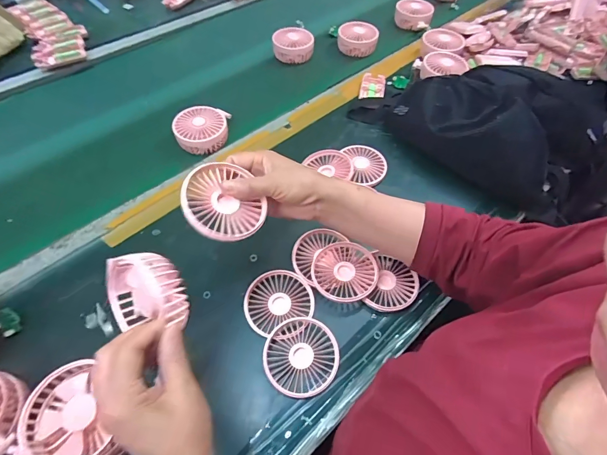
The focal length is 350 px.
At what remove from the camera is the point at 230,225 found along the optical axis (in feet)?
1.21

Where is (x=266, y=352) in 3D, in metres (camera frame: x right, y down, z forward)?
(-0.044, 0.150, 0.426)

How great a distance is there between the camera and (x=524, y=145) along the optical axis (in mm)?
520

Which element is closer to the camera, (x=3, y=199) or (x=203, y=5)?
(x=3, y=199)

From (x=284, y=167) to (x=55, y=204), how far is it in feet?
1.33

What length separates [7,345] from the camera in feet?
1.41

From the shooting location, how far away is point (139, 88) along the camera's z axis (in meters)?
0.71

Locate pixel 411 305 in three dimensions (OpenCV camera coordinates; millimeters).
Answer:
(144, 104, 464)

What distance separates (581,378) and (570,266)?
111mm

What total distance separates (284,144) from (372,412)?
45.5 cm

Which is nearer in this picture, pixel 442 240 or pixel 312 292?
pixel 442 240

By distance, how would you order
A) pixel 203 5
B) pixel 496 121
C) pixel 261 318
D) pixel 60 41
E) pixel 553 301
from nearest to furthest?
1. pixel 553 301
2. pixel 261 318
3. pixel 496 121
4. pixel 60 41
5. pixel 203 5

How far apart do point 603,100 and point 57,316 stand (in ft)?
3.31

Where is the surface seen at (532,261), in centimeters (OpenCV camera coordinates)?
(20.3, 3.0, 30.5)

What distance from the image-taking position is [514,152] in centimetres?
53.2

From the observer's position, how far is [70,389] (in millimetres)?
350

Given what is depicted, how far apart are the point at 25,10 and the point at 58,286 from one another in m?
0.74

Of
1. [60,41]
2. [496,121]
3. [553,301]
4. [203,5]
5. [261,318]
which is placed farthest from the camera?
[203,5]

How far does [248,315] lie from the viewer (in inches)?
17.90

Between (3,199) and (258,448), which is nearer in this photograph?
(258,448)

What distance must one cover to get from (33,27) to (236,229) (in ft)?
2.68

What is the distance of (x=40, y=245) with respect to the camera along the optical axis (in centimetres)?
52.8

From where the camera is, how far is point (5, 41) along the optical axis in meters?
0.74
